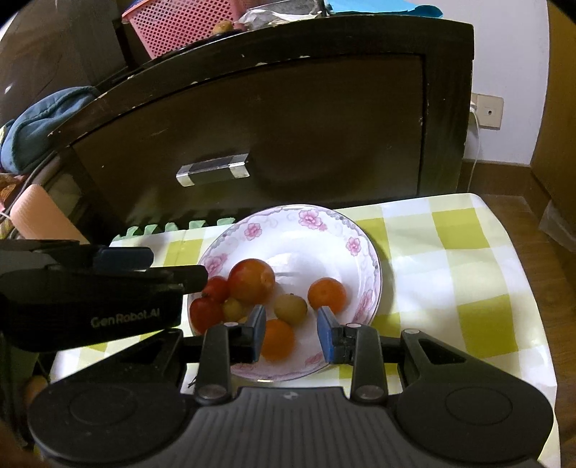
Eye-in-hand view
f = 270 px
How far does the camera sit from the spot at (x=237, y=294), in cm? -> around 23.9 centimeters
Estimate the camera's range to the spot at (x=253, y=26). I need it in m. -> around 0.257 meters
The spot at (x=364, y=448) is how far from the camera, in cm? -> around 3.9 centimeters
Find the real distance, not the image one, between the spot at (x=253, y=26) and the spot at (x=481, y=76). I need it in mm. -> around 552 millimeters
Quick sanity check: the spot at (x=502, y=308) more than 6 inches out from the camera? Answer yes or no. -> yes
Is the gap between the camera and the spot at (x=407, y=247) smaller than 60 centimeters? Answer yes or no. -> yes
